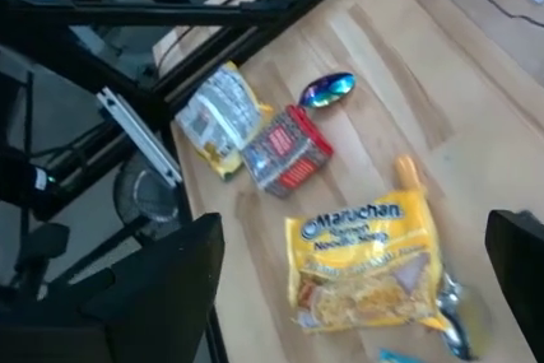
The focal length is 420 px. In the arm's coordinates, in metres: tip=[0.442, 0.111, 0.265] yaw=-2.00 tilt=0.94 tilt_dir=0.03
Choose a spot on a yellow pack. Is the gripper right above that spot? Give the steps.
Yellow pack: at (359, 255)
Spot straight below the gripper: (523, 320)
Offset right in the picture: about -0.114 m
Offset up in the picture: about 0.055 m
Picture right, in the arm's axes = (cos(yaw), sin(yaw)) = (cos(-2.00), sin(-2.00)) = (-0.416, -0.909)
Picture up, in the arm's axes = (-sin(yaw), cos(yaw)) = (0.909, -0.416)
Move = offset right * picture right + offset up * picture up = -0.114 * (-0.416, -0.909) + 0.055 * (0.909, -0.416) = (0.097, 0.081) m
New position = tip + move = (0.442, 0.111) + (0.097, 0.081) = (0.539, 0.192) m
Length of the move = sqrt(0.097^2 + 0.081^2) = 0.126 m
Lined up (within 0.02 m)? 0.126 >= 0.02, so no
